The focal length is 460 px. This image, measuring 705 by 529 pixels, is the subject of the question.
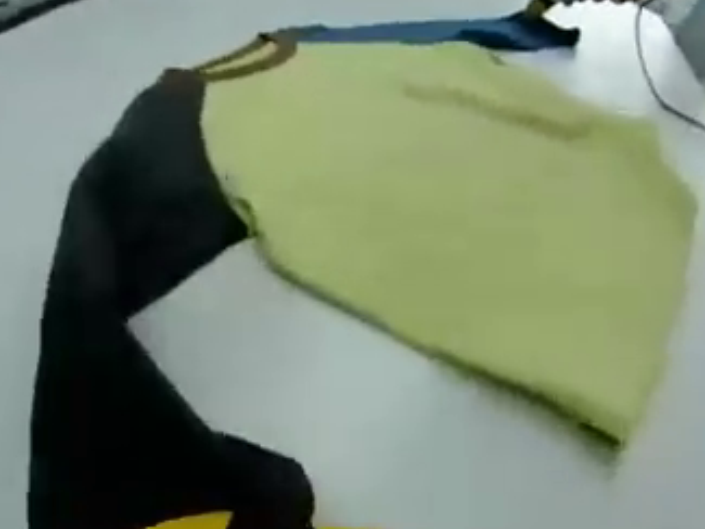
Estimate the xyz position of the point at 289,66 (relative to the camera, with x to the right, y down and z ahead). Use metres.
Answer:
(-0.046, -0.167, 0.358)

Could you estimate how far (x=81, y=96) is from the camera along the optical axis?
338 millimetres

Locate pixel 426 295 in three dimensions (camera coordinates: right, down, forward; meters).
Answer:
(0.031, 0.012, 0.190)

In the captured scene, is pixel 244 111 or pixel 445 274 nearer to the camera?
pixel 445 274

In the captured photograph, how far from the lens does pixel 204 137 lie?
0.877ft

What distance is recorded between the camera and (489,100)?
332 millimetres

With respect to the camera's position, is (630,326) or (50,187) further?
(50,187)

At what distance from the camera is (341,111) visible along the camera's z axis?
0.30 meters

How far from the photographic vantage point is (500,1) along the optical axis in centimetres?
72.2

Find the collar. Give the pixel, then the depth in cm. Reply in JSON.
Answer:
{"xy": [244, 59], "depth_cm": 37.0}

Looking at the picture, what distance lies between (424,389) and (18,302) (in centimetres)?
18.3

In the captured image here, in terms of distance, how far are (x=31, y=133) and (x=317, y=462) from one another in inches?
13.22

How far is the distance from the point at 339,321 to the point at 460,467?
0.07 metres

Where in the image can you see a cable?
(695, 124)

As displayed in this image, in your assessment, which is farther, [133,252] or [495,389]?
[133,252]

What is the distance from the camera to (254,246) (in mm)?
207

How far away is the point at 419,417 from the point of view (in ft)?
0.50

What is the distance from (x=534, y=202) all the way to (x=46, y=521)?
26.7 cm

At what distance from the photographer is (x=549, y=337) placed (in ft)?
0.58
